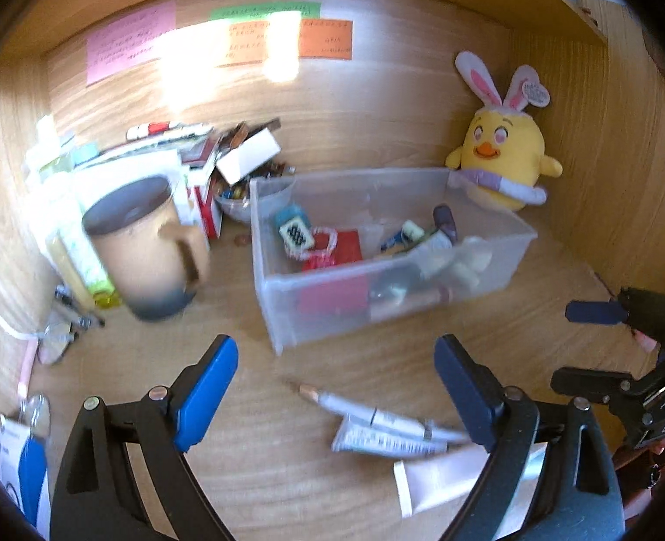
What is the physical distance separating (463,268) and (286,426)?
18.1 cm

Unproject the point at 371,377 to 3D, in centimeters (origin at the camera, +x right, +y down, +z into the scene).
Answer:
(2.9, 8.0, 18.7)

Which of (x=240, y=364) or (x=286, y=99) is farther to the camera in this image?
(x=286, y=99)

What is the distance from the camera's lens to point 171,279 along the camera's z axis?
0.199m

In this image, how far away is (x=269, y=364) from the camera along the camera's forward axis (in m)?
0.194

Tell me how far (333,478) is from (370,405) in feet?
0.192

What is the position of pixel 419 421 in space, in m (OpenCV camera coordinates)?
(0.059, 0.105, 0.157)

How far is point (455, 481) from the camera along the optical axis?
103mm

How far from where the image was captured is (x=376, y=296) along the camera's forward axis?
0.627 ft

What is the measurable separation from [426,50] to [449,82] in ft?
0.235

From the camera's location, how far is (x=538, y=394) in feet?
0.516

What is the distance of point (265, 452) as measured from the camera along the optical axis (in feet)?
0.464

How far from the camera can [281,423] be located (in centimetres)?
15.8

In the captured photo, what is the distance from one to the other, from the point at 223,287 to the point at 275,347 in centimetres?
10.1

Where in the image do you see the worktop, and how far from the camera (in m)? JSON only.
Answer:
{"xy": [293, 485], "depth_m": 0.125}

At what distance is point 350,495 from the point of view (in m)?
0.120

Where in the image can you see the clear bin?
(380, 284)

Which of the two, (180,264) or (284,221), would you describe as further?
(284,221)

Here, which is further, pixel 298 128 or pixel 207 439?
pixel 298 128
